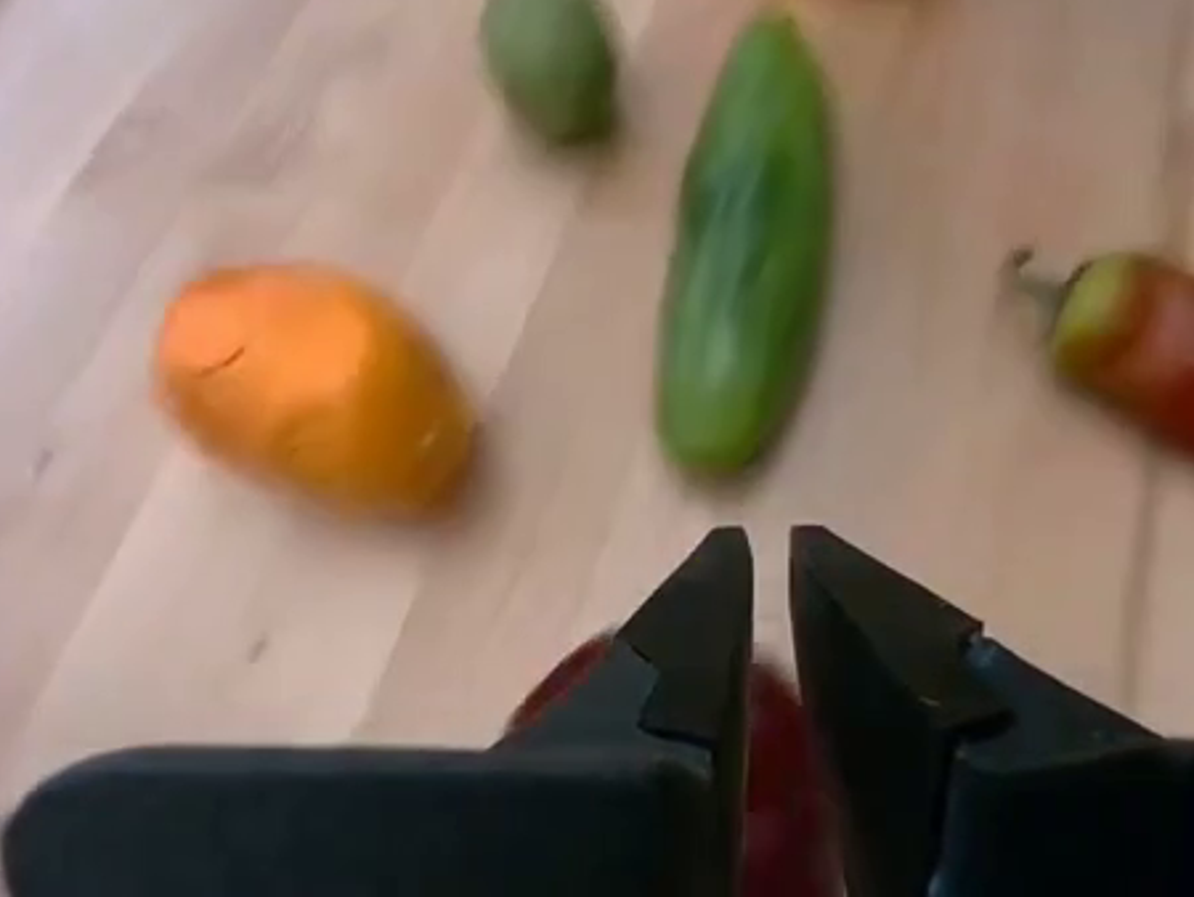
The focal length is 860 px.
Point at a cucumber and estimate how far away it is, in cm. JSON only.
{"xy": [754, 242], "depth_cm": 23.3}
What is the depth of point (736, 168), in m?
0.244
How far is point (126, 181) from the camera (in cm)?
31.1
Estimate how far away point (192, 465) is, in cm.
26.2
